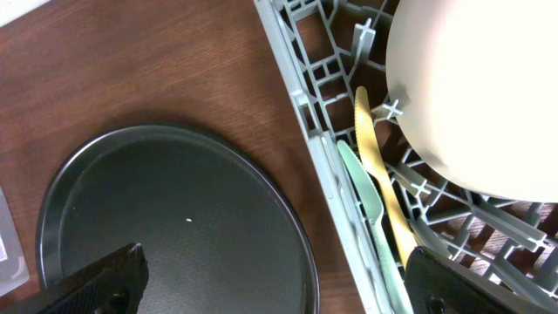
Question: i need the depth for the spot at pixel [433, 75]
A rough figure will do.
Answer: about 166 millimeters

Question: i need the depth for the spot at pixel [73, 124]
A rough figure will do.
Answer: about 357 millimeters

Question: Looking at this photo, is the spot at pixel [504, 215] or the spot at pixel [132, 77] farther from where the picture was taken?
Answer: the spot at pixel [132, 77]

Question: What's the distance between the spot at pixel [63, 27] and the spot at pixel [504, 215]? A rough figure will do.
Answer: about 496 millimeters

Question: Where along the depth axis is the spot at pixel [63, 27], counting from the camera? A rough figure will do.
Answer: about 346 millimeters

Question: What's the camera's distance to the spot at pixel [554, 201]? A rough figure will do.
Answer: about 178 millimeters

